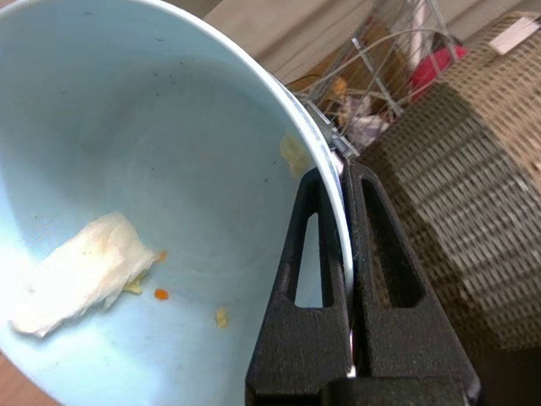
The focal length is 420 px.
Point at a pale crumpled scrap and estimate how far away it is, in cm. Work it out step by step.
Position in the image: (80, 272)
Endpoints: (54, 250), (97, 303)
Apparent span = √((97 − 54)² + (303 − 250)²) = 68 px
Physical span ≈ 2.2 cm
Distance = focal length × physical span / apparent span = 420 × 2.2 / 68 = 13.6 cm
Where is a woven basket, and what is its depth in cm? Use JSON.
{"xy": [522, 192], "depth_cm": 45.2}
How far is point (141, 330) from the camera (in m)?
0.15
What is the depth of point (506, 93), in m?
0.48
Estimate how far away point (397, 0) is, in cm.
103.3
